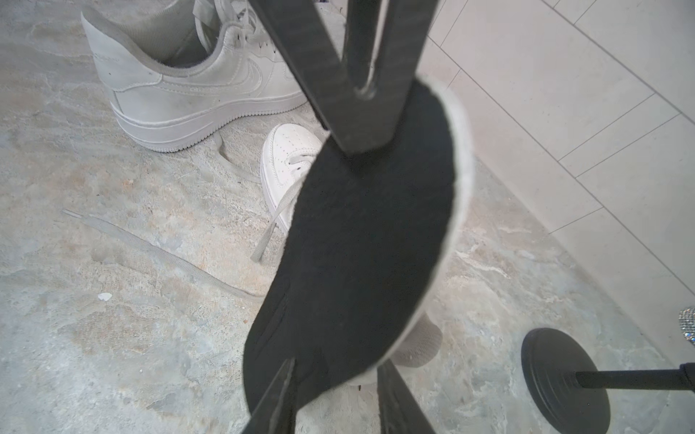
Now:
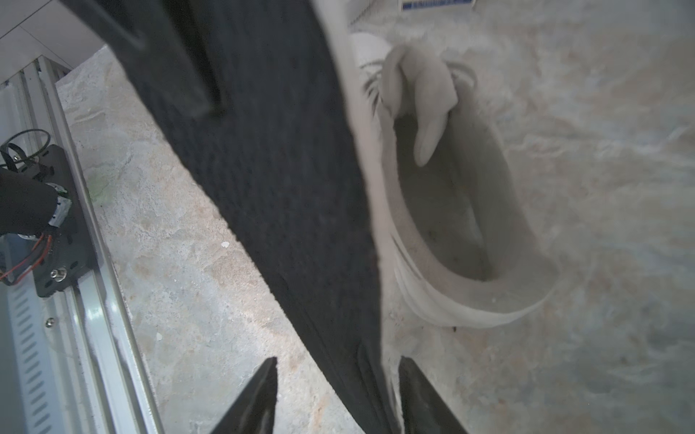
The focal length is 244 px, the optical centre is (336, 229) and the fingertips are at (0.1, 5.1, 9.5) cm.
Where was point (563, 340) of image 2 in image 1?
[430, 389]
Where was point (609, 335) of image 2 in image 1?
[454, 381]
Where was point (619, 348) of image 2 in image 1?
[459, 391]
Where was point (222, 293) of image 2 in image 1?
[86, 365]
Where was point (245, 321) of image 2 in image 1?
[119, 403]
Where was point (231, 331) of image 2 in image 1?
[92, 420]
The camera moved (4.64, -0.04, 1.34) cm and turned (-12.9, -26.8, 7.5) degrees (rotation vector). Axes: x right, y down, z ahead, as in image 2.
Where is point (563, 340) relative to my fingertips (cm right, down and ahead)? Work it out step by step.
Match in image 1: (430, 389)
Lens distortion: small
With the camera's turn undone = (430, 389) rotated by (12.9, 26.8, -7.5) degrees = (603, 338)
Disparity in x = 603 − 563 = 40 px
Pixels from centre = 603 − 336 = 267 px
Depth = (focal length × move right − pixels from centre × move ahead) / disparity = (244 × 4.64 − 267 × 1.34) / 40 = (1132.16 − 357.78) / 40 = 774.38 / 40 = 19.4 cm
Right of the camera ≈ 18.2 cm
Down from the camera ≈ 8.2 cm
Offset = (right, down, depth) − fingertips = (18.2, 8.2, 19.4) − (0.1, 5.1, 9.5) = (18.1, 3.1, 9.9) cm
Between the fingers? no
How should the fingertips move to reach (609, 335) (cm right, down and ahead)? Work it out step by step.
Match in image 1: (454, 381)
Lens distortion: small
With the camera's turn undone = (454, 381) rotated by (12.9, 26.8, -7.5) degrees = (647, 332)
Disparity in x = 647 − 609 = 38 px
Pixels from centre = 647 − 336 = 311 px
Depth = (focal length × move right − pixels from centre × move ahead) / disparity = (244 × 4.64 − 311 × 1.34) / 38 = (1132.16 − 416.74) / 38 = 715.42 / 38 = 18.8 cm
Right of the camera ≈ 21.2 cm
Down from the camera ≈ 7.5 cm
Offset = (right, down, depth) − fingertips = (21.2, 7.5, 18.8) − (0.1, 5.1, 9.5) = (21.1, 2.4, 9.3) cm
Between the fingers? no
